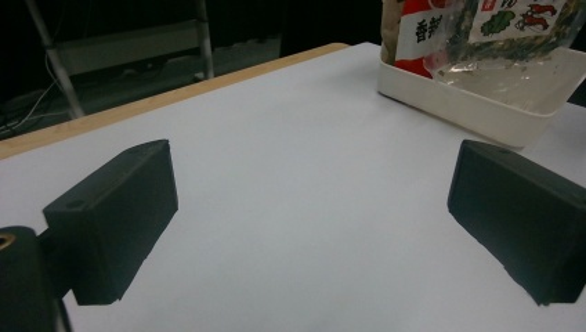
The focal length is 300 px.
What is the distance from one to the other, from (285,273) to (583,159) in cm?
39.2

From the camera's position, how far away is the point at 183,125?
362 millimetres

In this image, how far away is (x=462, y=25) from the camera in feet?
1.195

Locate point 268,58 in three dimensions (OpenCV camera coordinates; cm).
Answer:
(-19.2, -85.4, 237.8)

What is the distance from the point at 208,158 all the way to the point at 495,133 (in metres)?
0.342

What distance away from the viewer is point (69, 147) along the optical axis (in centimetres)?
31.6

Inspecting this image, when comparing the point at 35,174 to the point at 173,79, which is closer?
the point at 35,174

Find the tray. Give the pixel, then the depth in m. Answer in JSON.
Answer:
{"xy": [477, 104], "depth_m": 0.360}

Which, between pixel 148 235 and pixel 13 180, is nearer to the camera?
pixel 148 235

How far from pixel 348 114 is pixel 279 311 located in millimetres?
283

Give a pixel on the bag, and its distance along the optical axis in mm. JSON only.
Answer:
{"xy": [477, 28], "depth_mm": 359}

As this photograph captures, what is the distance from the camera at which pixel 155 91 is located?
1.830 meters

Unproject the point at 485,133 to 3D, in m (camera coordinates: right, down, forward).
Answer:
(0.241, -0.041, 0.372)

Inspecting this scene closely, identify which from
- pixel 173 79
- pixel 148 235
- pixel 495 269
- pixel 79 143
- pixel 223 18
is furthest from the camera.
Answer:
pixel 223 18

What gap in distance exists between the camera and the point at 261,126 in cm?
37.0

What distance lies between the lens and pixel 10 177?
0.904 ft

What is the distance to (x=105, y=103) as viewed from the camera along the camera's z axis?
66.39 inches

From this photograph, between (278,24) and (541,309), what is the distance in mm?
2843

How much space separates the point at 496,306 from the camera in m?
0.209
